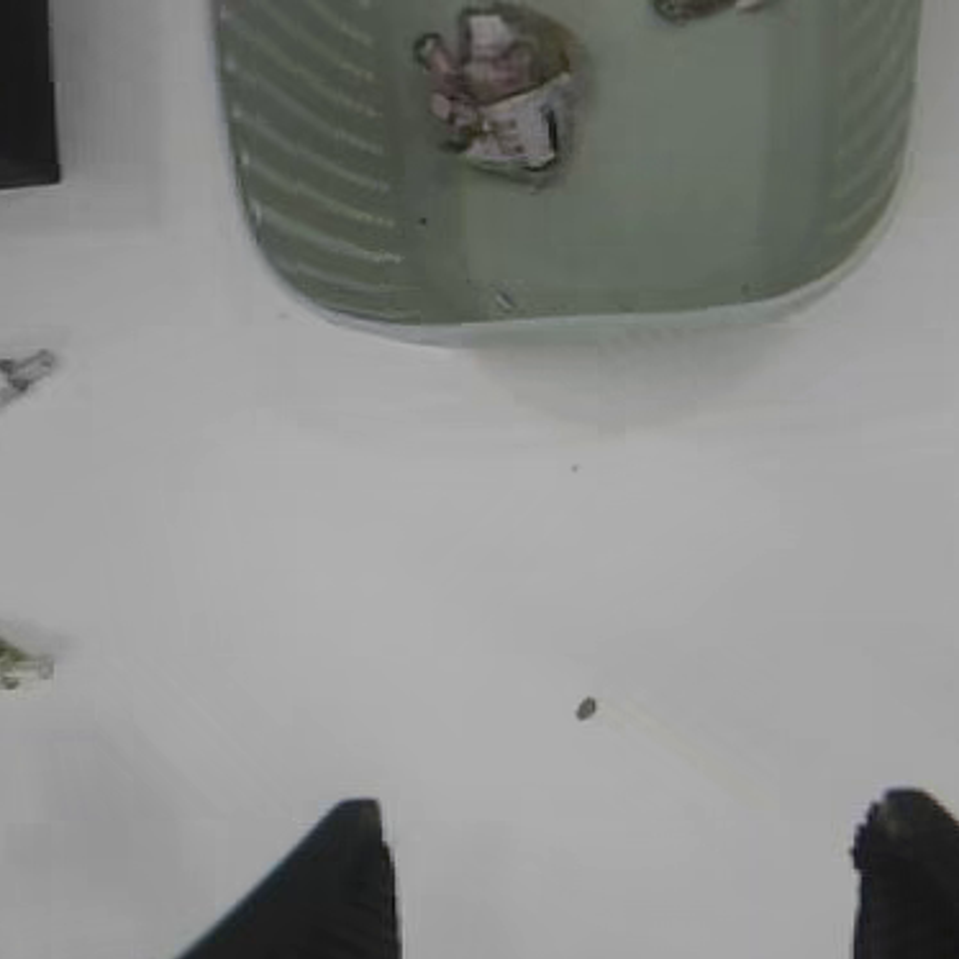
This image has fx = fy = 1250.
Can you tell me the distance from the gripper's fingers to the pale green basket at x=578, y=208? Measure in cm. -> 27.5 cm
